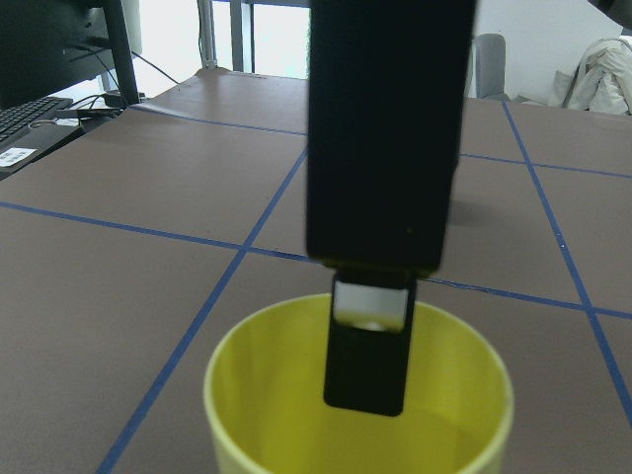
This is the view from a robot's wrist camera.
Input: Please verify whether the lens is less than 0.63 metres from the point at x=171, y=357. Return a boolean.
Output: True
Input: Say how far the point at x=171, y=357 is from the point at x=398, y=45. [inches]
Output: 15.1 inches.
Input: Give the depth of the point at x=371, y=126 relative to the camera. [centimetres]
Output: 10.1 centimetres.
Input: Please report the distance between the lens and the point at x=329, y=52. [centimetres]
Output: 9.4 centimetres.
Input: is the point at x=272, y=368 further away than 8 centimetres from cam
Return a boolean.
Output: True
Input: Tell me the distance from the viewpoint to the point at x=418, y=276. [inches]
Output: 4.9 inches.
